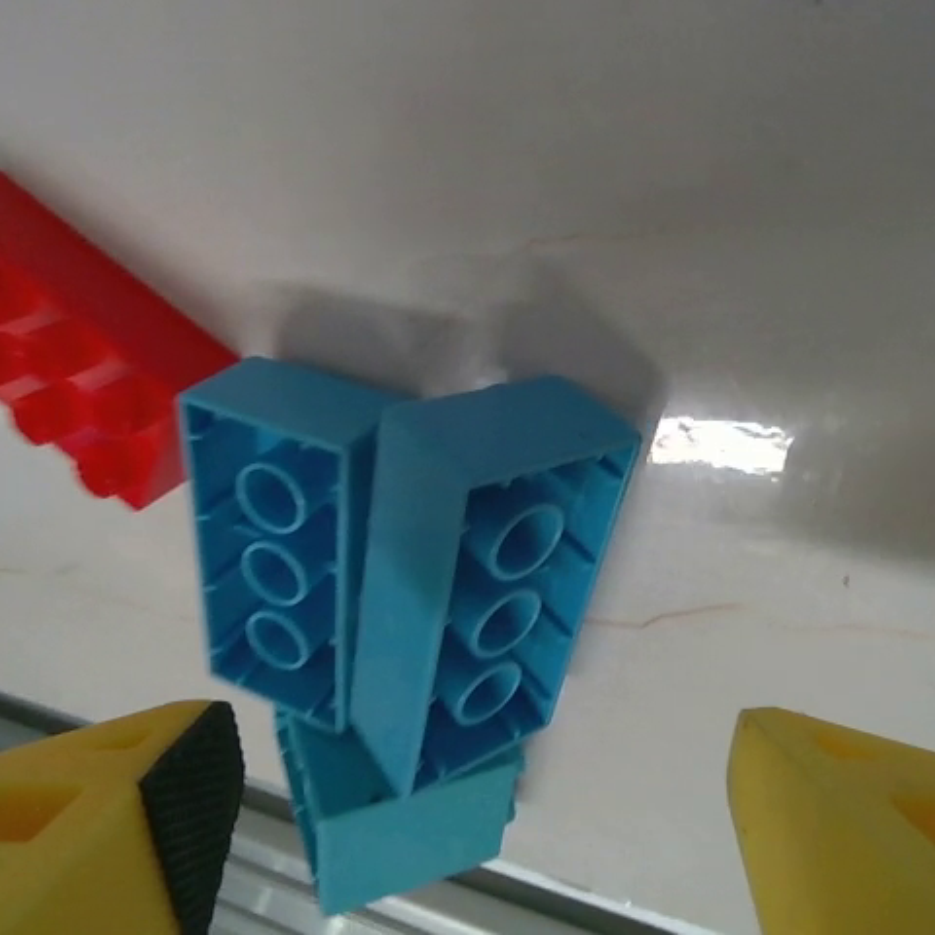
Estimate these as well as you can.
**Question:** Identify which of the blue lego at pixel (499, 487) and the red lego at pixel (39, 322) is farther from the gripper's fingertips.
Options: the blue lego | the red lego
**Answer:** the red lego

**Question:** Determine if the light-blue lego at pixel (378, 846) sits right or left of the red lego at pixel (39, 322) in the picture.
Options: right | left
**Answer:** right

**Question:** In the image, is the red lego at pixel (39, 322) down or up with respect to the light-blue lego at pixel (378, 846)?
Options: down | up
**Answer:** up

